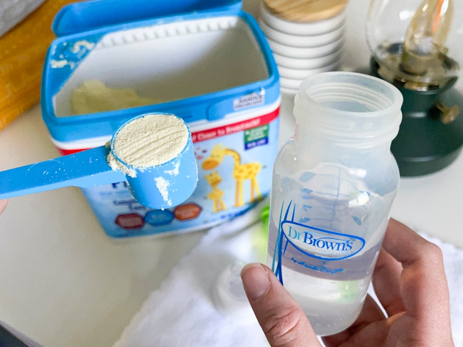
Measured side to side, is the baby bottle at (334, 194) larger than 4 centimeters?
yes
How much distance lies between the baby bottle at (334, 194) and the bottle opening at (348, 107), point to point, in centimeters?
Approximately 5 centimeters.
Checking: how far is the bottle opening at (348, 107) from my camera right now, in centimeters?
Depth: 28 centimeters.
